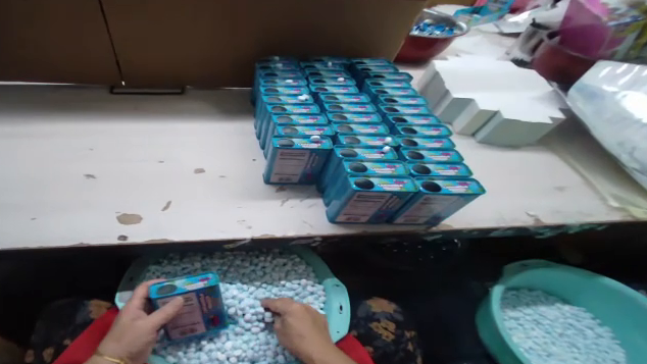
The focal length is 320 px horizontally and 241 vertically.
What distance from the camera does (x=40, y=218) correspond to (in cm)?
33.8

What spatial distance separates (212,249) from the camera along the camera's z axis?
0.47 metres

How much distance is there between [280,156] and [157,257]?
0.28m

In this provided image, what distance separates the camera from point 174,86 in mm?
635

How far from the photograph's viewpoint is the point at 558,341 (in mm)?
674

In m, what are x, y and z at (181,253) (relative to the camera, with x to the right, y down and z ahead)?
(-0.221, 0.149, 0.453)

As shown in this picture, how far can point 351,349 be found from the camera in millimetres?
409

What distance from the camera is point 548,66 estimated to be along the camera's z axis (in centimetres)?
97.7

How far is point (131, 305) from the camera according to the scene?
300mm

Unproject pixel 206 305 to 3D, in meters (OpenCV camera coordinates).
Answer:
(-0.135, 0.193, 0.337)

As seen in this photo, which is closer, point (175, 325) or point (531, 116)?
point (175, 325)

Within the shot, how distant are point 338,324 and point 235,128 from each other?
18.07 inches

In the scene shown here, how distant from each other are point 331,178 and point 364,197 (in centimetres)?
7.2

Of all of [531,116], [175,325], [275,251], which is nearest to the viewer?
[175,325]

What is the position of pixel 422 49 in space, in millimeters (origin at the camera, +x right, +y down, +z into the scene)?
(227, -431, 933)

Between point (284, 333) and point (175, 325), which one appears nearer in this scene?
point (175, 325)

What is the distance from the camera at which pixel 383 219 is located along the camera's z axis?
462 mm

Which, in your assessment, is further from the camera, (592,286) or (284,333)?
(592,286)

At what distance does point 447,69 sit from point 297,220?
1.903 ft

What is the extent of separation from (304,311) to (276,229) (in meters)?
0.14

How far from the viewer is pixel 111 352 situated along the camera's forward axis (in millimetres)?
247

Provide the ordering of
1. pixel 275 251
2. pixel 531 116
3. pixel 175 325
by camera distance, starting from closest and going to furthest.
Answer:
pixel 175 325 → pixel 275 251 → pixel 531 116

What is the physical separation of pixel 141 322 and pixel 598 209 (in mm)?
696
